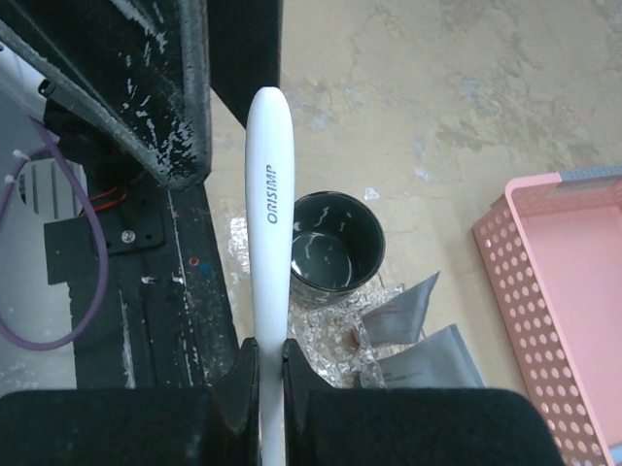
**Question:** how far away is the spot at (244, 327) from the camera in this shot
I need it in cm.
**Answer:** 40.9 cm or so.

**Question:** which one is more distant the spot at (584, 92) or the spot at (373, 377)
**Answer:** The spot at (584, 92) is deeper.

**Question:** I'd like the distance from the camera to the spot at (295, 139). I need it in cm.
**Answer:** Roughly 49.6 cm.

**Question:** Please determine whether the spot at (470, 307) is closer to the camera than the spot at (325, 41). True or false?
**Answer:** True

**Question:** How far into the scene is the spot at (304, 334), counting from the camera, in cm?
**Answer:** That's 35.9 cm.

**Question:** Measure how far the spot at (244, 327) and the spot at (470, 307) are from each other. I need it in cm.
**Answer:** ~23.6 cm

